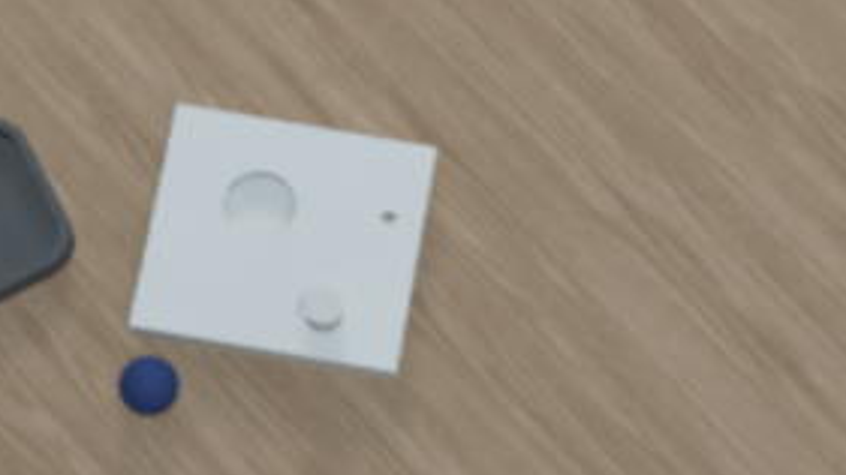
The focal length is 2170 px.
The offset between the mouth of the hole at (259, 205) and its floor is 0.4 inches.
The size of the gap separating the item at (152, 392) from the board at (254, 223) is 0.4 inches.
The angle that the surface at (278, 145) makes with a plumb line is 90°.
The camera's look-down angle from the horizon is 73°.
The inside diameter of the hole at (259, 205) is 1.3 inches.
